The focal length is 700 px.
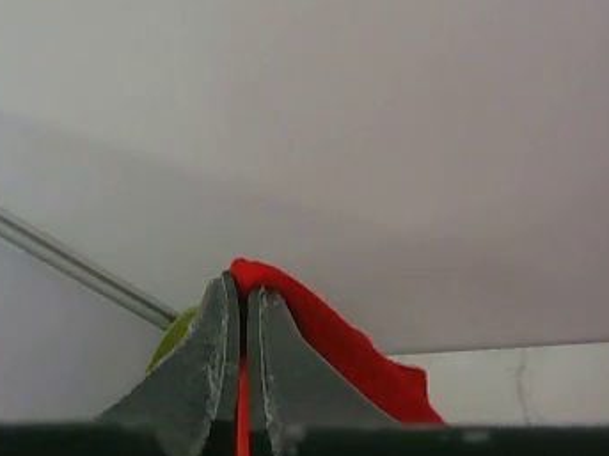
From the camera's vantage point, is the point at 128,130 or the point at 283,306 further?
the point at 128,130

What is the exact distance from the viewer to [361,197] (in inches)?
23.94

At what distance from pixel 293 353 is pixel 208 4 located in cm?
40.1

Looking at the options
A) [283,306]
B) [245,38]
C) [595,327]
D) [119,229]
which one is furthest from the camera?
[119,229]

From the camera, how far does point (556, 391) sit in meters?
0.69

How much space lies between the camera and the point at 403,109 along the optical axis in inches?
19.22

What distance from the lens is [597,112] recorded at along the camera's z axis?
43.2 cm

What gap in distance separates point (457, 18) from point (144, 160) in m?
0.37

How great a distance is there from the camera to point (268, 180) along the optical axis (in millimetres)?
631

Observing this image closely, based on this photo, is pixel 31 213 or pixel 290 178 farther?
pixel 31 213

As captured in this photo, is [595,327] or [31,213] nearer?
[595,327]

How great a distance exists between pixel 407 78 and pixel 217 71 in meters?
0.15

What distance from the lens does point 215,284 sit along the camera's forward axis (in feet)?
0.46

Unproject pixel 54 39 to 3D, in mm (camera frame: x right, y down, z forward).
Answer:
(-206, -155, 550)

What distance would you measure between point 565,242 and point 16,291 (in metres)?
0.72

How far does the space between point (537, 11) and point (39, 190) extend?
64.4 cm

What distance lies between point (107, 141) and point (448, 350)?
457 millimetres

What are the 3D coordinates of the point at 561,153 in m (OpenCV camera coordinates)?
(0.171, -0.050, 0.474)

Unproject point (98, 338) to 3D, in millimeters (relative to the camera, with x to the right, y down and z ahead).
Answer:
(-305, 162, 1014)

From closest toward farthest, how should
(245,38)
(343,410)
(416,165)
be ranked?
(343,410)
(245,38)
(416,165)

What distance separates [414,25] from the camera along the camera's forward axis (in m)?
0.42

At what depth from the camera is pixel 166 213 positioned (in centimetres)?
77.2

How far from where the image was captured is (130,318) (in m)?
1.05
